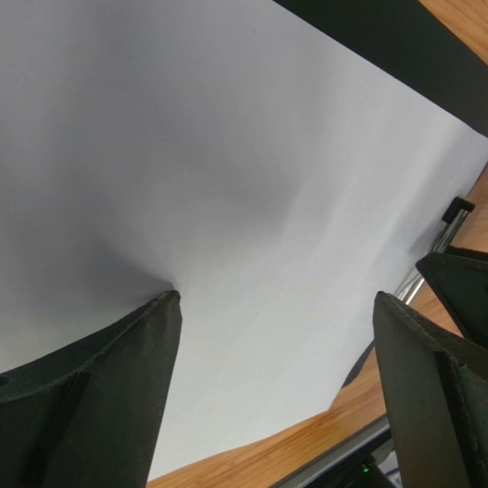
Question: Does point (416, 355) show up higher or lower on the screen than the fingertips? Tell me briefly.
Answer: Point (416, 355) is lower in the photo.

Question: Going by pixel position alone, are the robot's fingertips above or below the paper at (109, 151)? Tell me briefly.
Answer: In the photo, the robot's fingertips are below the paper at (109, 151).

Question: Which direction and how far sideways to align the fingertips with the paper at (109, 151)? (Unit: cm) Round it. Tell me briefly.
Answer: The TCP must translate sideways to align with the paper at (109, 151), by 4cm left.

